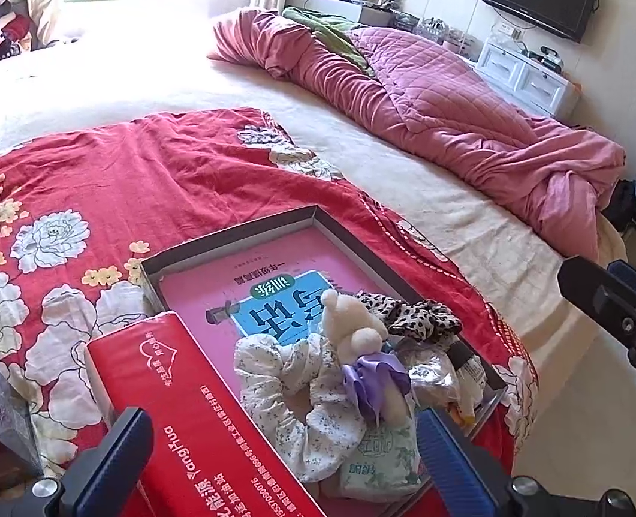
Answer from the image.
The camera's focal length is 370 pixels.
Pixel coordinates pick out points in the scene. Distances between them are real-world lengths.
1. how far away is the point at x=137, y=132 from the point at x=241, y=479
Round it.
about 60cm
2. does the point at x=137, y=132 sit closer to the lens than the point at x=35, y=493 does
Return a boolean.
false
3. How far away does the point at x=241, y=479 sit from the point where this was shot? Round it.
about 16cm
4. Camera-to-point at x=44, y=42 range? Round it.
about 154cm
